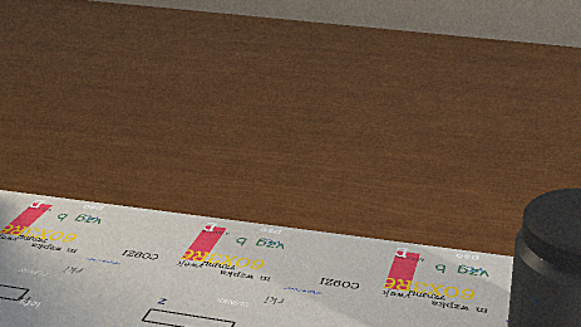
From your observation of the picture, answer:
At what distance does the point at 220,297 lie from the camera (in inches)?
23.76

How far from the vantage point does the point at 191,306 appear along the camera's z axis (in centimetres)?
59.6

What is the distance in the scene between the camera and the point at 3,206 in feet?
2.38

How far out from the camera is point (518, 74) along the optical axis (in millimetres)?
2761

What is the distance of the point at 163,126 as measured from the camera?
8.102 ft

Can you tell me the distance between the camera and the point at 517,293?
0.49 meters
